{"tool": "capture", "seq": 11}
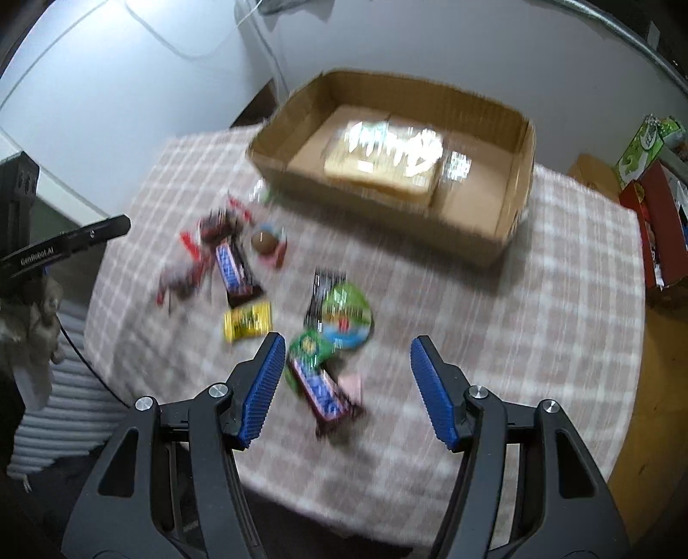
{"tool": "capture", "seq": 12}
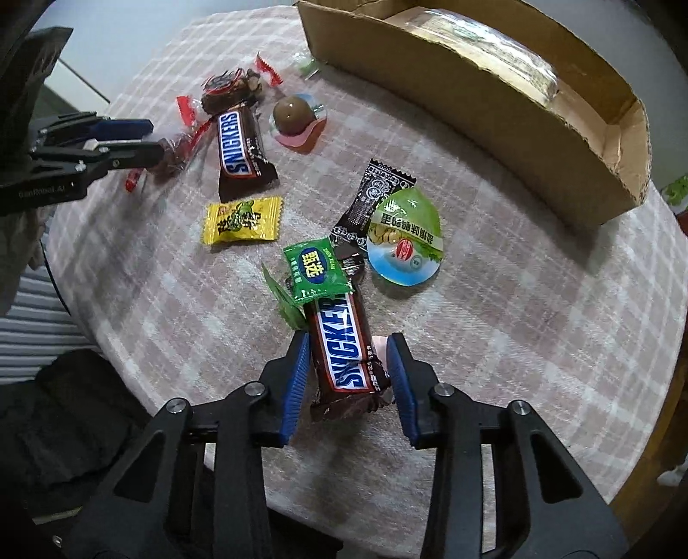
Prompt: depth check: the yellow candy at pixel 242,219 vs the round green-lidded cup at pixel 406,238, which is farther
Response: The yellow candy.

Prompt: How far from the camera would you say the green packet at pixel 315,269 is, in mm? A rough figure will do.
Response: Around 122 millimeters.

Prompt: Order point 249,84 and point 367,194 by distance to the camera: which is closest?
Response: Point 367,194.

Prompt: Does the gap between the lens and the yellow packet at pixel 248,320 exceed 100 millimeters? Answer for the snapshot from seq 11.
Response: Yes.

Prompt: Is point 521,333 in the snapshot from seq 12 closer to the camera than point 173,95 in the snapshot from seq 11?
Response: Yes.

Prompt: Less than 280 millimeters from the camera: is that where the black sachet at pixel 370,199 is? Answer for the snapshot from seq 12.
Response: Yes.

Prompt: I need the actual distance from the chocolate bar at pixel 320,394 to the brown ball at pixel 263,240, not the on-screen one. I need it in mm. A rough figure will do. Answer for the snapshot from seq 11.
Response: Around 155 millimeters.

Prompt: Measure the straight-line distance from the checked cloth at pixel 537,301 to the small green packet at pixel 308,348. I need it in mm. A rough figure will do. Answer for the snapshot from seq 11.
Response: Around 204 millimeters.

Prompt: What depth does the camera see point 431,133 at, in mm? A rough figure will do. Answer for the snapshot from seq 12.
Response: Around 150 millimeters.

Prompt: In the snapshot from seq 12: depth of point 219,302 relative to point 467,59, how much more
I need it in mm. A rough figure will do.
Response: Around 60 millimeters.

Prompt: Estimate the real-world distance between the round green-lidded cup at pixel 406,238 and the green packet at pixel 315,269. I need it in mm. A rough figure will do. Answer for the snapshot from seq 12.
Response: Around 45 millimeters.

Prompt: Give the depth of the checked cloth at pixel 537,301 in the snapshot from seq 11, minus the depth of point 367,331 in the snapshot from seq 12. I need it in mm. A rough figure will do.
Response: 72 millimeters.

